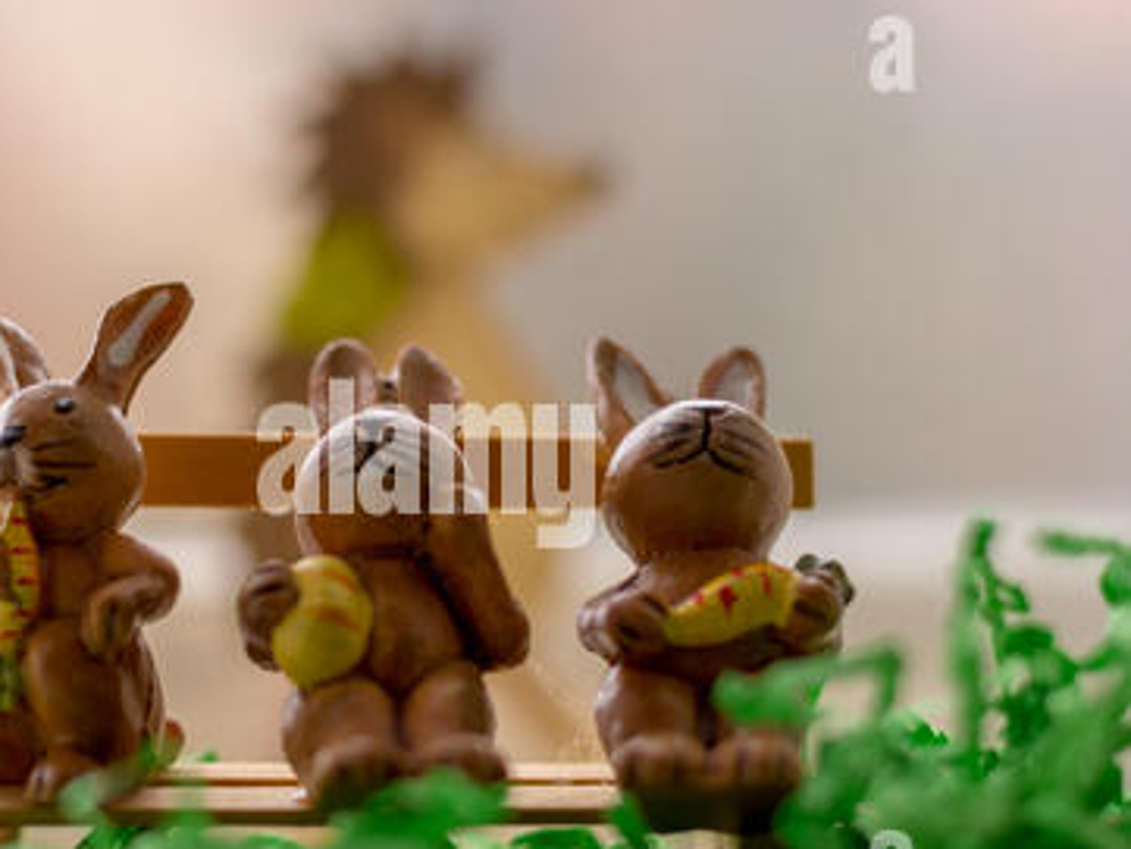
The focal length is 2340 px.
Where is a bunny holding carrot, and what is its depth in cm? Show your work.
Pixel: (61, 568)
Edges: (42, 800), (123, 299)
Apparent span = sqrt((123 - 42)^2 + (800 - 299)^2) = 508 px
True span: about 4.8 cm
Depth = focal length * true span / apparent span = 2340 * 4.8 / 508 = 22.1 cm
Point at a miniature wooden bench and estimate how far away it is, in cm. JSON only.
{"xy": [233, 778], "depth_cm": 23.0}
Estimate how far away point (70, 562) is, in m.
0.225
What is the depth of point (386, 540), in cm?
22.3
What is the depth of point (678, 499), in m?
0.220
